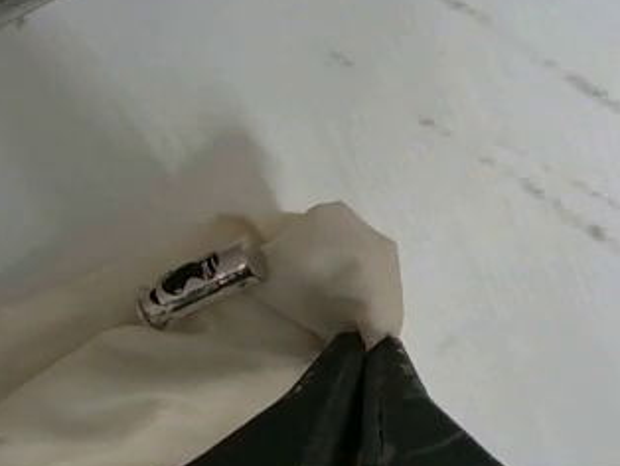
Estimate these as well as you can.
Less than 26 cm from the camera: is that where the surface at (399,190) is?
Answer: yes
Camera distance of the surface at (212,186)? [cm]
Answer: 16.6 cm
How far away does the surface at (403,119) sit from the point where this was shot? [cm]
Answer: 18.0 cm
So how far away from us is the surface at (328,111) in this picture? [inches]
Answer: 6.8 in
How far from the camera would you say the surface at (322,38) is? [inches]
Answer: 6.6 in
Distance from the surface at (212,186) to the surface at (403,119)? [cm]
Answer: 4.8 cm
